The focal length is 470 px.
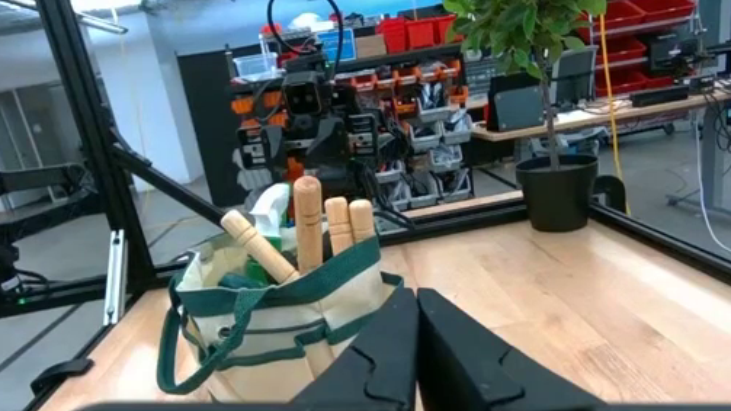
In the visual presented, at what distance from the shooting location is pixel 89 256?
383.1 cm

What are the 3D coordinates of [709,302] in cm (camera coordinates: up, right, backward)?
(-9.5, 33.5, -44.8)

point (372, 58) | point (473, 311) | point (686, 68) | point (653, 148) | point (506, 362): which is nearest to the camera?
point (506, 362)

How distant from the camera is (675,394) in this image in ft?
1.116

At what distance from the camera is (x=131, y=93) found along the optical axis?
17.396 feet

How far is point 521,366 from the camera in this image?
6.5cm

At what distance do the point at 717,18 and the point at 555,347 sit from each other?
6.011 m

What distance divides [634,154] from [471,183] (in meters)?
3.136

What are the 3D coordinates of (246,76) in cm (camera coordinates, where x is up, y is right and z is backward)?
(81.0, -75.1, -299.6)

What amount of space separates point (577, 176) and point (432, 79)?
184.6 centimetres

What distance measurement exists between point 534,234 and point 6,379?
2.912 m

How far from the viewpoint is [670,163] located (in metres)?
4.247

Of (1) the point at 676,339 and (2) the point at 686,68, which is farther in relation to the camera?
(2) the point at 686,68

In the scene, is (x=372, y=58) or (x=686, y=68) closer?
(x=372, y=58)

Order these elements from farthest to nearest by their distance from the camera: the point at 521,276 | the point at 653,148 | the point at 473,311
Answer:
the point at 653,148 → the point at 521,276 → the point at 473,311

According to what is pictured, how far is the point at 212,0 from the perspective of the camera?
5.199 metres

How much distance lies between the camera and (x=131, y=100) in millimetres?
5313

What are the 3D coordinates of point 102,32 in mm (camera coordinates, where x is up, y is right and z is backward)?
(1873, -2858, -5164)

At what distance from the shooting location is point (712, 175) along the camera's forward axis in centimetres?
277.8

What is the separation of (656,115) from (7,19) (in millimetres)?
6092

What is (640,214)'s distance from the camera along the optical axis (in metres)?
3.177

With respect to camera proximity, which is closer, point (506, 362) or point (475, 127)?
point (506, 362)

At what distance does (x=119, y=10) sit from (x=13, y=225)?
17.310ft
